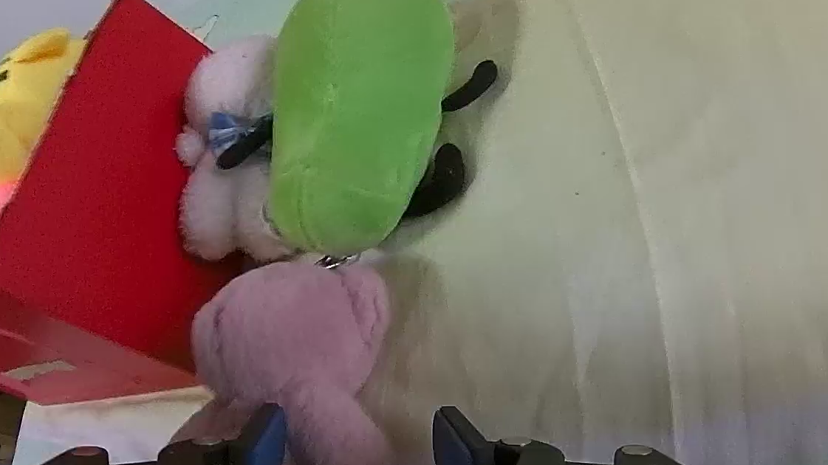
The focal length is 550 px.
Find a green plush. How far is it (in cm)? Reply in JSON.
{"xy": [366, 44], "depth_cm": 19.5}
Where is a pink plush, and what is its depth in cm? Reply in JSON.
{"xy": [292, 333], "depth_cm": 15.5}
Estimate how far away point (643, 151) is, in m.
0.162
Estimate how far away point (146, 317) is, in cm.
24.6
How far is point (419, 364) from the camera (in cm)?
19.0
